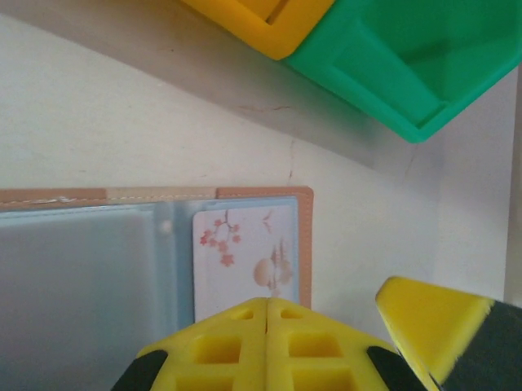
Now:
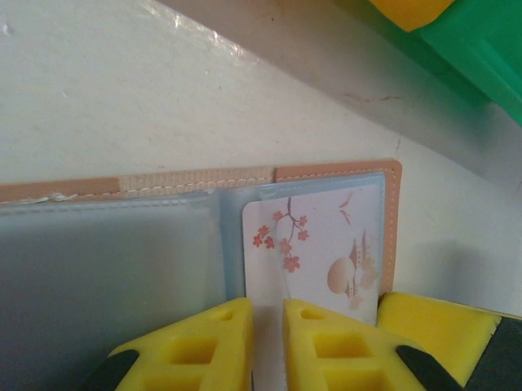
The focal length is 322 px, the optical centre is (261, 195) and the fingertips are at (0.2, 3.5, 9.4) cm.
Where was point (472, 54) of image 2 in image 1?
[329, 76]
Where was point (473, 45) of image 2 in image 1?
[327, 69]
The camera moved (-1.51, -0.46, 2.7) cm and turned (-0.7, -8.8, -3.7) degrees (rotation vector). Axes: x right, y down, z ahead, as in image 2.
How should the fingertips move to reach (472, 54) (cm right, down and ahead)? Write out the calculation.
Same point in image 1: (329, 76)
Lens distortion: small
With the camera's turn undone = (329, 76) rotated by (0.7, 8.8, 3.7) degrees = (392, 72)
Parallax in x = 392 - 472 = -80 px
Pixels from centre = 392 - 261 = 131 px
Depth = (focal length * move right - pixels from centre * move ahead) / parallax = (322 * (-1.51) - 131 * 2.7) / (-80) = (-486.22 - 353.7) / (-80) = -839.92 / (-80) = 10.5 cm
Right of the camera = (x - centre x) * depth / focal length = (472 - 261) * 10.5 / 322 = 6.9 cm
Down from the camera = (y - centre y) * depth / focal length = (54 - 195) * 10.5 / 322 = -4.6 cm
Offset = (right, down, depth) - fingertips = (6.9, -4.6, 10.5) - (0.2, 3.5, 9.4) = (6.7, -8.1, 1.1) cm
Would the fingertips close on that exact spot? no
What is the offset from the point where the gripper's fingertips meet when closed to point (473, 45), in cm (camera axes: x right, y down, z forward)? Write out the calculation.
Same point in image 1: (327, 69)
Lens distortion: small
With the camera's turn undone = (327, 69) rotated by (0.7, 8.8, 3.7) degrees = (390, 65)
Parallax in x = 390 - 473 = -83 px
Pixels from centre = 390 - 261 = 129 px
Depth = (focal length * move right - pixels from centre * move ahead) / parallax = (322 * (-1.51) - 129 * 2.7) / (-83) = (-486.22 - 348.3) / (-83) = -834.52 / (-83) = 10.1 cm
Right of the camera = (x - centre x) * depth / focal length = (473 - 261) * 10.1 / 322 = 6.6 cm
Down from the camera = (y - centre y) * depth / focal length = (45 - 195) * 10.1 / 322 = -4.7 cm
Offset = (right, down, depth) - fingertips = (6.6, -4.7, 10.1) - (0.2, 3.5, 9.4) = (6.4, -8.2, 0.7) cm
Would the fingertips close on that exact spot? no
